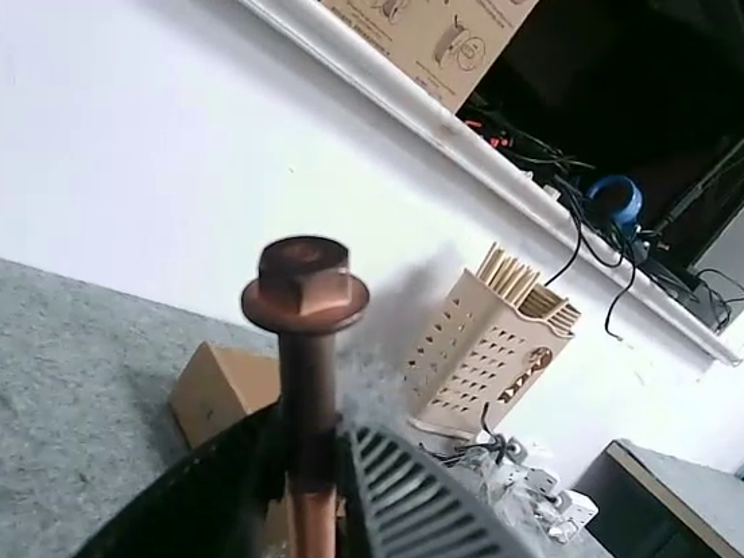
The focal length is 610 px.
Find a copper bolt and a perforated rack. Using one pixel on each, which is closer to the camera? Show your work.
Copper bolt: pixel (306, 297), depth ≈ 9.5 cm
Perforated rack: pixel (480, 353), depth ≈ 59.8 cm
Compare the depths: 9.5 < 59.8
Closer: copper bolt
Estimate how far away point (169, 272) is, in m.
0.518
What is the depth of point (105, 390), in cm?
37.8
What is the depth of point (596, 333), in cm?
94.6
